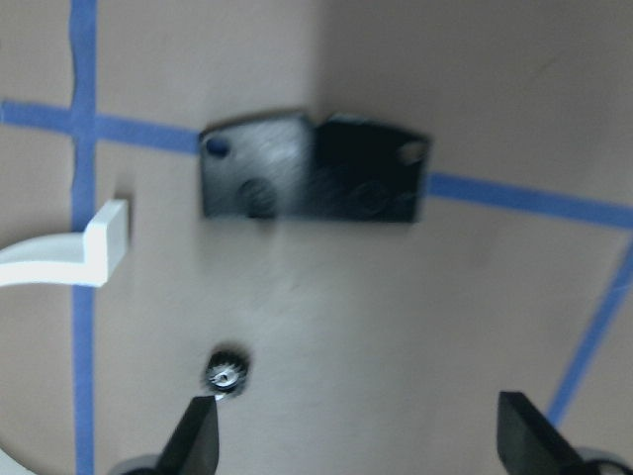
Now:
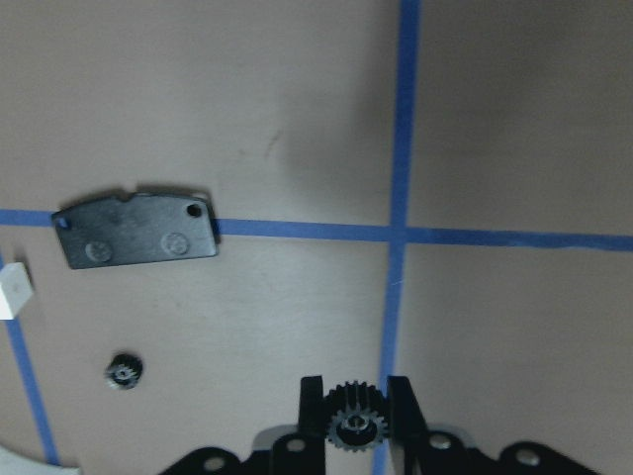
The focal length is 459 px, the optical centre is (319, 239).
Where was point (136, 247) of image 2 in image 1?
[313, 196]
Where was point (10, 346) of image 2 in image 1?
[69, 322]
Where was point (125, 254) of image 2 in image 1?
[293, 204]
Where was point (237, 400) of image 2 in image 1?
[370, 424]
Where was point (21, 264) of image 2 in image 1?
[125, 203]
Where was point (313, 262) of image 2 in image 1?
[531, 250]
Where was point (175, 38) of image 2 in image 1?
out of view
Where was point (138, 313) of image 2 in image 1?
[273, 293]
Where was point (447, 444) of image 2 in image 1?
on the gripper
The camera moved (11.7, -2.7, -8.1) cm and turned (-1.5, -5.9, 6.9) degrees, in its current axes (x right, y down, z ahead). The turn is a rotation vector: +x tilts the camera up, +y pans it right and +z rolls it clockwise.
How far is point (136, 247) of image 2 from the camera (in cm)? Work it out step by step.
Same point in image 1: (313, 196)
Lens distortion: small
With the camera's turn undone = (313, 196) rotated by (1.5, 5.9, -6.9) degrees = (354, 182)
Disparity in x = 354 - 136 = 218 px
Pixels from centre = 354 - 319 = 35 px
Depth = (focal length * move right - pixels from centre * move ahead) / disparity = (459 * 11.7 - 35 * (-8.1)) / 218 = (5370.3 - (-283.5)) / 218 = 5653.8 / 218 = 25.9 cm
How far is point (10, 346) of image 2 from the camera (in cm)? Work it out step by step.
Same point in image 1: (69, 322)
Lens distortion: small
With the camera's turn undone = (69, 322) rotated by (1.5, 5.9, -6.9) degrees = (138, 331)
Disparity in x = 138 - 10 = 128 px
Pixels from centre = 138 - 319 = -181 px
Depth = (focal length * move right - pixels from centre * move ahead) / disparity = (459 * 11.7 - (-181) * (-8.1)) / 128 = (5370.3 - 1466.1) / 128 = 3904.2 / 128 = 30.5 cm
